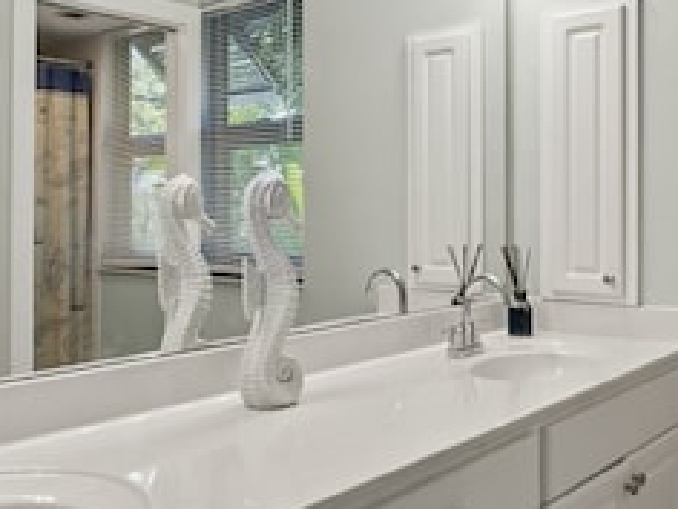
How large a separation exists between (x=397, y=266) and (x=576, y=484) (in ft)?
2.51

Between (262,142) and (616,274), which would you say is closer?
(262,142)

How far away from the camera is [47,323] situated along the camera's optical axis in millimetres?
1454

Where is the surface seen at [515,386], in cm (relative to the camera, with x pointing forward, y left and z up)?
(181, -39, -28)

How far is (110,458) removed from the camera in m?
1.28

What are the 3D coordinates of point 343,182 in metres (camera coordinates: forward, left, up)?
(2.08, -0.01, 0.19)

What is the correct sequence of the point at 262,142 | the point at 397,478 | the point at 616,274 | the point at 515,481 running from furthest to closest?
1. the point at 616,274
2. the point at 262,142
3. the point at 515,481
4. the point at 397,478

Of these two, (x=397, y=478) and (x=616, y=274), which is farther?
(x=616, y=274)

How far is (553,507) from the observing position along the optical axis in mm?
1653

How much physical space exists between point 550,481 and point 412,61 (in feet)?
3.90

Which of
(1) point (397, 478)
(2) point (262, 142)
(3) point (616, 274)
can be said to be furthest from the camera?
(3) point (616, 274)

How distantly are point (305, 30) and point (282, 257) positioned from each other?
0.61 meters

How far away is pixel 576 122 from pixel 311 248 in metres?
0.97

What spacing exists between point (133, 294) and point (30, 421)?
0.31 metres

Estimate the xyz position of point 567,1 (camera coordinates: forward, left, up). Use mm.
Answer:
(2466, -700, 780)

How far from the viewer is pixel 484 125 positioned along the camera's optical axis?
98.3 inches

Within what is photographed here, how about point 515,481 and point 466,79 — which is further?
point 466,79

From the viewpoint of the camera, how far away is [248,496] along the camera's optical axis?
1.10m

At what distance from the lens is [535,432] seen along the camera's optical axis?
1606 mm

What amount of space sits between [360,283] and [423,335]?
31cm

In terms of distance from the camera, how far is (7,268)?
4.63ft

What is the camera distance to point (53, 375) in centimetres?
144

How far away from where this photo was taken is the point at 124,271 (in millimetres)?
1578
